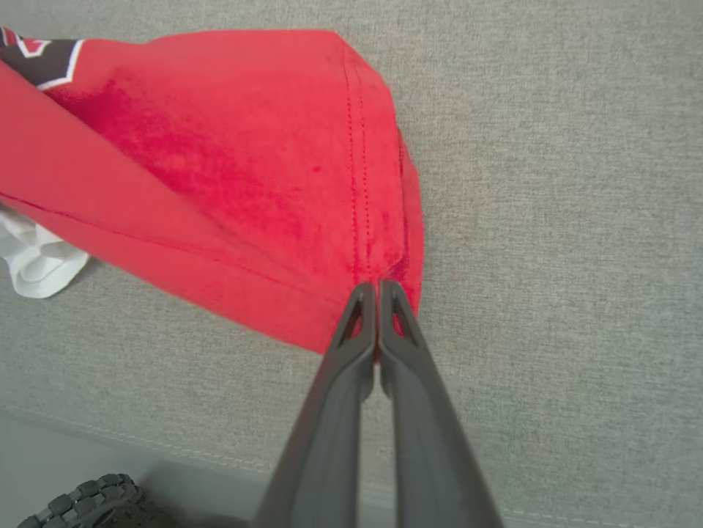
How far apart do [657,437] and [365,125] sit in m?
0.18

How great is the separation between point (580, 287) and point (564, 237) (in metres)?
0.02

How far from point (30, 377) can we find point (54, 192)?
151 mm

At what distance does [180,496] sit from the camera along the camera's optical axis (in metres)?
0.21

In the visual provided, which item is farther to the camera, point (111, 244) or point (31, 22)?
point (31, 22)

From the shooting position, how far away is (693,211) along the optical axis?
5.68 inches

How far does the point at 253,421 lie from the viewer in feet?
0.62

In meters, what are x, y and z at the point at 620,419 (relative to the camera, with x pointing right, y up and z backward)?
(0.115, -0.066, -0.146)

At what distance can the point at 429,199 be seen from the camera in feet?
0.56

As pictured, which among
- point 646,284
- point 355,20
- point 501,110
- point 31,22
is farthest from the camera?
point 31,22

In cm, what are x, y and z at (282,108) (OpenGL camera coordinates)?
(-3.0, 6.7, -15.4)

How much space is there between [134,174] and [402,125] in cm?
12.3

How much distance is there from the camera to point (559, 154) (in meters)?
0.16

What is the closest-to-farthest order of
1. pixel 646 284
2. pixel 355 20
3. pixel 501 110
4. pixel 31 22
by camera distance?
pixel 646 284 < pixel 501 110 < pixel 355 20 < pixel 31 22

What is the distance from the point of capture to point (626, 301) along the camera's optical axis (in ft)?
0.48

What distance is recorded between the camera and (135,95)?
0.547 ft

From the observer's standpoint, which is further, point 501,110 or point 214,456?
point 214,456

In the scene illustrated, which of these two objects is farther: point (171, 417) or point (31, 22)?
point (31, 22)

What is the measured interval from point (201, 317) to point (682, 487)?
237 millimetres

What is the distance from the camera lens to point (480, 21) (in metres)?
0.18

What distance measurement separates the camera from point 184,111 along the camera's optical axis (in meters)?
0.16

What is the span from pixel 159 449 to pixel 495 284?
0.678 feet

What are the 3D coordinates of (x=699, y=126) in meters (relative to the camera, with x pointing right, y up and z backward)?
(0.154, 0.061, -0.148)
